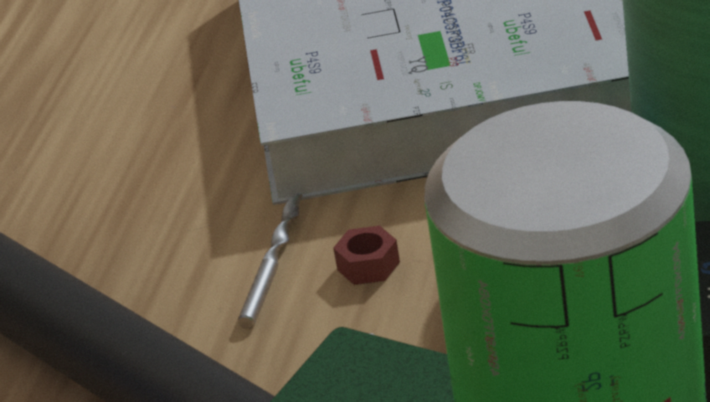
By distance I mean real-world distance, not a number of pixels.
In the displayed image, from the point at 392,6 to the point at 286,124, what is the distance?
71 mm

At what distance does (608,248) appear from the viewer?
0.42 meters

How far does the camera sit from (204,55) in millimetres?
761

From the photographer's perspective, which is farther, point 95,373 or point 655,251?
point 95,373

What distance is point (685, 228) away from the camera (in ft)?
1.44

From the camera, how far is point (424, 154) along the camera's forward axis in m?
0.68

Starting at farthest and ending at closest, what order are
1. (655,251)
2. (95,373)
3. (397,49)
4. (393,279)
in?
(397,49)
(393,279)
(95,373)
(655,251)

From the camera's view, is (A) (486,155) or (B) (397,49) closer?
(A) (486,155)

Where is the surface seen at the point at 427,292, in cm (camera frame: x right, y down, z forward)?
(2.1, 2.6, 63.7)

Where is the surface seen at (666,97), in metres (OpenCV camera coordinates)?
(0.082, -0.027, 0.593)

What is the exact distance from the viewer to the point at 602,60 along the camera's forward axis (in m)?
0.68

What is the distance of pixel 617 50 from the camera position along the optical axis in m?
0.68

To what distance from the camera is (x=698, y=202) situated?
60.5 cm

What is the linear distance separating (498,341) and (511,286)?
1.6cm

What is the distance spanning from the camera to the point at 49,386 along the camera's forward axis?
2.053 feet

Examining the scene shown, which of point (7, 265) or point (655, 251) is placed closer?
point (655, 251)

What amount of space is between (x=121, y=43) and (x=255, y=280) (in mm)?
162

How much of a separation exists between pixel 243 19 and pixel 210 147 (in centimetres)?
4.7

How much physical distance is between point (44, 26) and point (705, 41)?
29.8cm

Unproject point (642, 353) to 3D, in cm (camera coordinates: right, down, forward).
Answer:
(5.7, 3.0, 44.2)

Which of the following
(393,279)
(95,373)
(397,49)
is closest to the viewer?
(95,373)

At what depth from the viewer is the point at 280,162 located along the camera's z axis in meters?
0.68

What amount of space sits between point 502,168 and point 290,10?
0.972 ft
